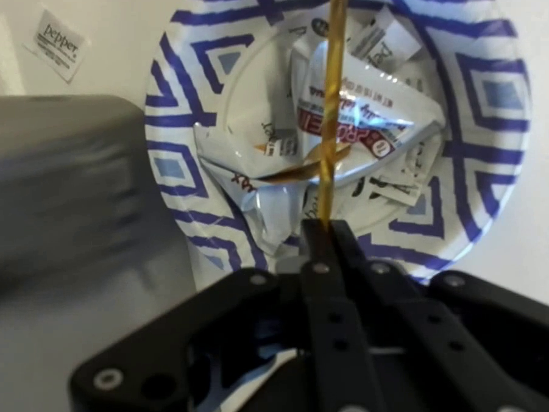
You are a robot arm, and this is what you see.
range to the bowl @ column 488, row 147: 16.7 cm
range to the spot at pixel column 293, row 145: 20.2 cm
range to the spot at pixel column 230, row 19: 18.8 cm
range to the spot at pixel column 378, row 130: 18.5 cm
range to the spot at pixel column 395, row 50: 18.2 cm
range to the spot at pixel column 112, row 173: 19.7 cm
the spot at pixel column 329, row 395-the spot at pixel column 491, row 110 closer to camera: The spot at pixel column 329, row 395
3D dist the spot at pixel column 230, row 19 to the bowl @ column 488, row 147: 11.4 cm
